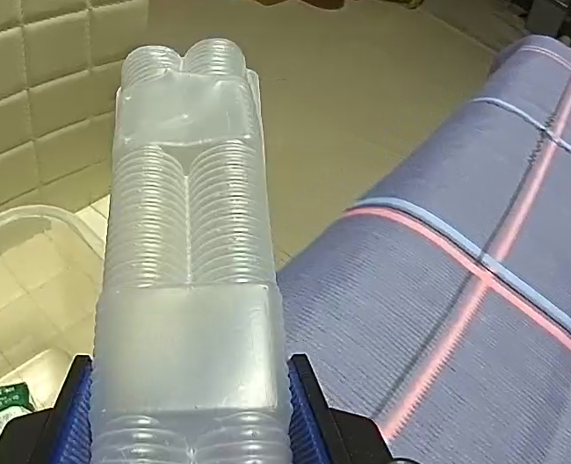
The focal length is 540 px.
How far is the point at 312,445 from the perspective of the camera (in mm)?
88

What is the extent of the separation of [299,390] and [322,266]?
0.394 ft

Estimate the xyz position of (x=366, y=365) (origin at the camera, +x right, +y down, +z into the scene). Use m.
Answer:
(0.030, 0.047, 0.190)

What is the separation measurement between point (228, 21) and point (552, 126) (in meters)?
1.761

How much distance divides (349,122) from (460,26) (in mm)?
1271

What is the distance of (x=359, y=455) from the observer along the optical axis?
0.270ft

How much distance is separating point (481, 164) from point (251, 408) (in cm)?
23.7

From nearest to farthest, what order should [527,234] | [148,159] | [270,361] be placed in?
[270,361], [148,159], [527,234]

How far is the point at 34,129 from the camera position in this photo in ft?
1.517

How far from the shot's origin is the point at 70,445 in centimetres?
8.1

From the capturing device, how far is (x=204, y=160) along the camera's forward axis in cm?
14.4

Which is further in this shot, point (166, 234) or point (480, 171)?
point (480, 171)

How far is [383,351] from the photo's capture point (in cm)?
19.5

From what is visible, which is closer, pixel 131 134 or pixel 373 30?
pixel 131 134

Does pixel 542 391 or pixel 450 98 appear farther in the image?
pixel 450 98

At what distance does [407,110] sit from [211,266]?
177.6cm

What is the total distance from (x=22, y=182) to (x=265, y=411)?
47.6 centimetres

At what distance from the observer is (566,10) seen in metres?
2.626

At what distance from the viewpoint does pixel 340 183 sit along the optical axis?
1.451 metres

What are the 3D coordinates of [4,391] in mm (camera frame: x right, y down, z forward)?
(-226, 132, 387)

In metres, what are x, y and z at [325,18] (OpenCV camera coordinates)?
(0.187, -0.873, 2.118)

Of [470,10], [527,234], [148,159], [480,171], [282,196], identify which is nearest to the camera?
[148,159]

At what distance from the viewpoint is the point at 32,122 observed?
45.6 cm
